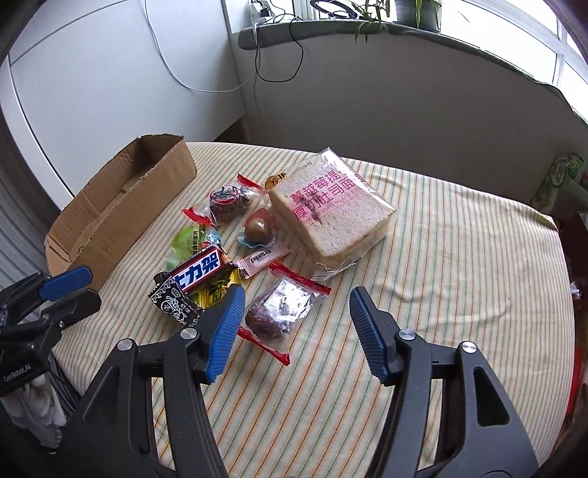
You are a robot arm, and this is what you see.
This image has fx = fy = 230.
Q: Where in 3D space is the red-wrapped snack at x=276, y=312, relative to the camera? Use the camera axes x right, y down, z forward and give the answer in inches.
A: (-0.5, 2.1, 5.6)
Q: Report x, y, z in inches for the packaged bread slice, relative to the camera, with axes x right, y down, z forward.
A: (1.0, -1.1, 7.8)
